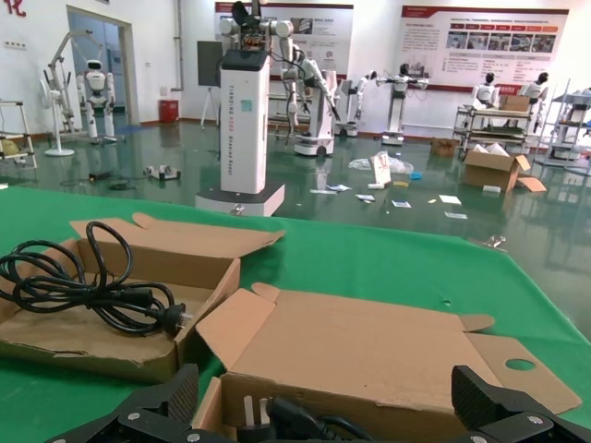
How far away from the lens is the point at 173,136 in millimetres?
6589

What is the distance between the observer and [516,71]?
584.9 cm

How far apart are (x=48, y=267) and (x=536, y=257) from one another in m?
2.892

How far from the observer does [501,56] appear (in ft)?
19.151

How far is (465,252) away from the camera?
68.2 cm

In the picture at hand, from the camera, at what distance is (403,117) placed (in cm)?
635.4

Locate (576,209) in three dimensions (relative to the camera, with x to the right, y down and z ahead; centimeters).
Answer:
(281.0, -13.9, 360.0)

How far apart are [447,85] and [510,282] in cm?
643.3

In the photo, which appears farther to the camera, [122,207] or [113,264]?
[122,207]

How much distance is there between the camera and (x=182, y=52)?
704.2cm

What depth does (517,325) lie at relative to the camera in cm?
47.2

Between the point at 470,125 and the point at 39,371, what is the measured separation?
6.093 metres

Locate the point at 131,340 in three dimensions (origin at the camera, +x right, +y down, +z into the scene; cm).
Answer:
(-18.3, 12.8, 39.6)

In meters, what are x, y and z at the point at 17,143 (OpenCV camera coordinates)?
(-3.461, -0.991, 4.414)

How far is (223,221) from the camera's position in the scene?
2.472 ft

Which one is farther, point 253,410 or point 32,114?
point 32,114

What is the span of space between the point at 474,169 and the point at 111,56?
6.264 meters

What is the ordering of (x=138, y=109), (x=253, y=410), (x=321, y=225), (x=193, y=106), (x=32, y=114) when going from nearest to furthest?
(x=253, y=410)
(x=321, y=225)
(x=32, y=114)
(x=138, y=109)
(x=193, y=106)

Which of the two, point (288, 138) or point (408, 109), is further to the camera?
point (408, 109)

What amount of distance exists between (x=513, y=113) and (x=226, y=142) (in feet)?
15.379

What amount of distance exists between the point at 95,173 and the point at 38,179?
560mm

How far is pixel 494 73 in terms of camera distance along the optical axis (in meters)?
5.922

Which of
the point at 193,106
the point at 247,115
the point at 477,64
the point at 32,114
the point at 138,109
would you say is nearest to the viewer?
the point at 247,115
